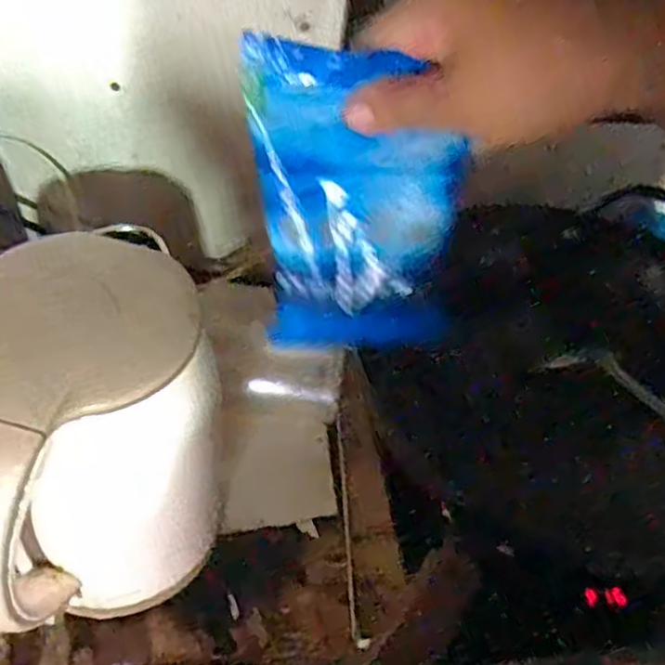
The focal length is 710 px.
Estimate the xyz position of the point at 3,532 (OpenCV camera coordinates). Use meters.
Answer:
(-0.153, 0.093, 0.327)

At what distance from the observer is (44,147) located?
626mm

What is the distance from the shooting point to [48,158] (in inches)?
24.95

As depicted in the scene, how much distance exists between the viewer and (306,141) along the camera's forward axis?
0.31 metres

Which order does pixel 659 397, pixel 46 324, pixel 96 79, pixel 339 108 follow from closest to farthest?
pixel 339 108, pixel 46 324, pixel 659 397, pixel 96 79

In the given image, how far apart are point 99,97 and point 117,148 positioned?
0.04 meters

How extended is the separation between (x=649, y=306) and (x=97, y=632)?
45.6 centimetres

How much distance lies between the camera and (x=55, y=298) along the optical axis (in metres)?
0.38

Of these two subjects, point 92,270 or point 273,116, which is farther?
point 92,270

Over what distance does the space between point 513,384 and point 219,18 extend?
379 mm

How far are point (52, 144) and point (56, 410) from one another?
372mm

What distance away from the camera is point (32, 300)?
37.4 cm

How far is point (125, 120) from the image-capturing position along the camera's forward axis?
616mm

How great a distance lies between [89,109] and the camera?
0.61m

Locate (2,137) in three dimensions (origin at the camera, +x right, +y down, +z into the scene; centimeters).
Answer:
(-29.0, -17.1, 62.0)

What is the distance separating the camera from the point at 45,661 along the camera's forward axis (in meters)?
0.48

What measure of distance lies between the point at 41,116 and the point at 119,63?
8.5 centimetres

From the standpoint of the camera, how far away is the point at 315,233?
0.33 metres

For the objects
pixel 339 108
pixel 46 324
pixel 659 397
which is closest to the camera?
pixel 339 108

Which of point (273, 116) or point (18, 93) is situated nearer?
point (273, 116)

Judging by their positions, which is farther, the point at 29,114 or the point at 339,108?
the point at 29,114

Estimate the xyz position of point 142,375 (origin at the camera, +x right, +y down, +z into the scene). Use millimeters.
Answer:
(-98, 22, 364)

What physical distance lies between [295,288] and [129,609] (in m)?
0.29
